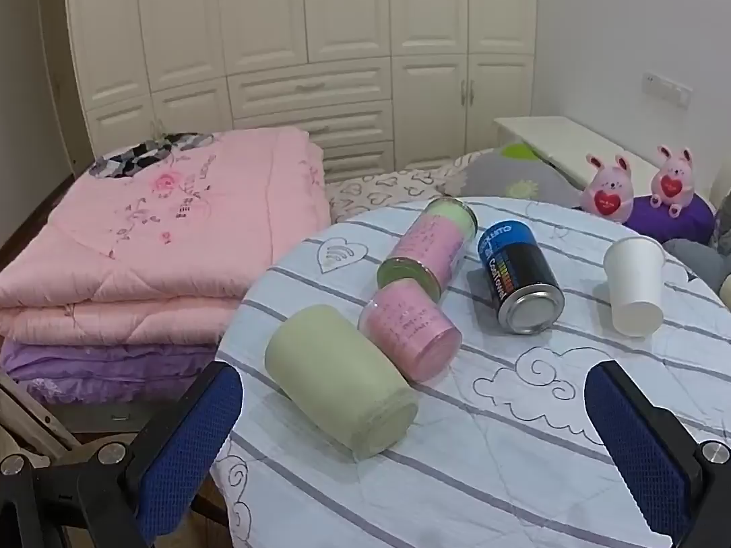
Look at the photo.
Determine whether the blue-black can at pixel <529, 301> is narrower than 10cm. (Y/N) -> Y.
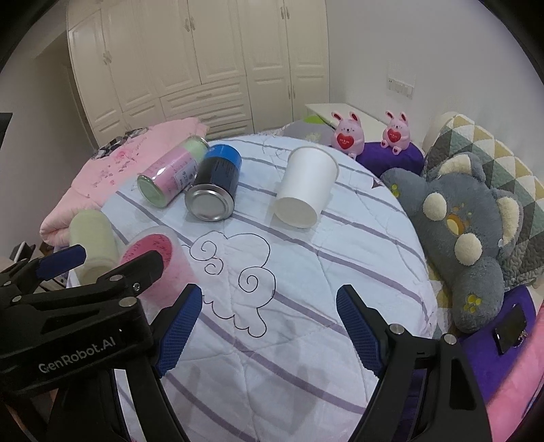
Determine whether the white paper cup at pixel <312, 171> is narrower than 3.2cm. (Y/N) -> N.
